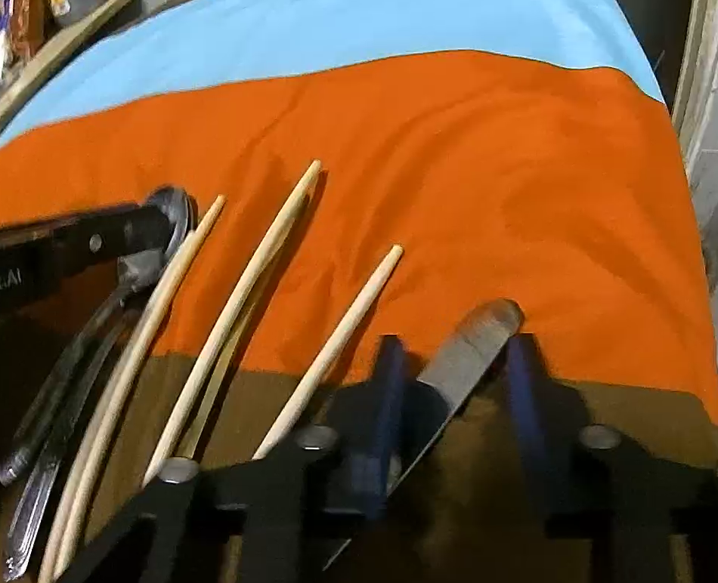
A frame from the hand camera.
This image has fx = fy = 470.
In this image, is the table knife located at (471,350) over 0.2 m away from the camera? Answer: no
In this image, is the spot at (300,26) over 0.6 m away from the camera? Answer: no
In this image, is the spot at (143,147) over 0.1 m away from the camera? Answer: yes
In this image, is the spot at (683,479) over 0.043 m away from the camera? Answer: yes
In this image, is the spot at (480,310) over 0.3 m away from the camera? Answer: no
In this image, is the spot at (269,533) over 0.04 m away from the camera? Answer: yes
